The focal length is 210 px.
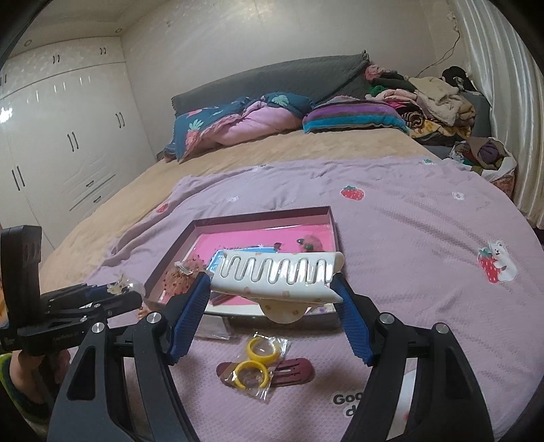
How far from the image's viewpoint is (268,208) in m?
0.490

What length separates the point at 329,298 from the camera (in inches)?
3.56

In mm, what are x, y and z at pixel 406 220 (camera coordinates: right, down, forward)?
(255, -5, 332)

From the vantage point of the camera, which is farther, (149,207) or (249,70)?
(249,70)

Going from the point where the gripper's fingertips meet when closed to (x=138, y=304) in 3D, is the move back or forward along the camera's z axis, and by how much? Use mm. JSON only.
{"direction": "forward", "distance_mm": 36}

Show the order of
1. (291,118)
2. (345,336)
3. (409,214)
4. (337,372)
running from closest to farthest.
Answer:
(337,372) → (345,336) → (409,214) → (291,118)

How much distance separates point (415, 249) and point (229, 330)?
303 mm

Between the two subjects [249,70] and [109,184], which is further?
[109,184]

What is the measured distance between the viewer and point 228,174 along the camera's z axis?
722 mm

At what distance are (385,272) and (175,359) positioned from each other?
0.940 ft

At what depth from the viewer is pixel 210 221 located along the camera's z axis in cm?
45.0

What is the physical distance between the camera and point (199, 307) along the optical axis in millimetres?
95

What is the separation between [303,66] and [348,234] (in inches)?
78.85

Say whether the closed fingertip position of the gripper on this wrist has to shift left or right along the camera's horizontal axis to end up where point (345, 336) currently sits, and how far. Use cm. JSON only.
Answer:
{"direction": "right", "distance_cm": 8.7}

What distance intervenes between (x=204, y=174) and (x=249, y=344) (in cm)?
82.4

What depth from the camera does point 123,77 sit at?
1805mm

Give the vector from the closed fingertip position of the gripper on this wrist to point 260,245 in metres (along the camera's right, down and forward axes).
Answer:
(-0.018, 0.004, 0.255)

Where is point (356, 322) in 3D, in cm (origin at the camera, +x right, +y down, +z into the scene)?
(3.7, 4.2, 7.6)

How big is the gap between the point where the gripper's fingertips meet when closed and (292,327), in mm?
137

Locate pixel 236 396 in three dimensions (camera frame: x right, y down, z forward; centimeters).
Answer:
(-3.8, 19.4, 17.2)

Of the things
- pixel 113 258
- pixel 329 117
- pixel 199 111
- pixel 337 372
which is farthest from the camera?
pixel 199 111

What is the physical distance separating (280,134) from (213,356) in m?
1.324

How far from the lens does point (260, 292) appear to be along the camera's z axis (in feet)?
0.337

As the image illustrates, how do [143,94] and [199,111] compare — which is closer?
[199,111]

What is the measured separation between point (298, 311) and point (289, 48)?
7.794ft

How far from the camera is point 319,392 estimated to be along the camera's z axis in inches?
6.34

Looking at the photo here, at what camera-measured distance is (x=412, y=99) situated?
43.53 inches
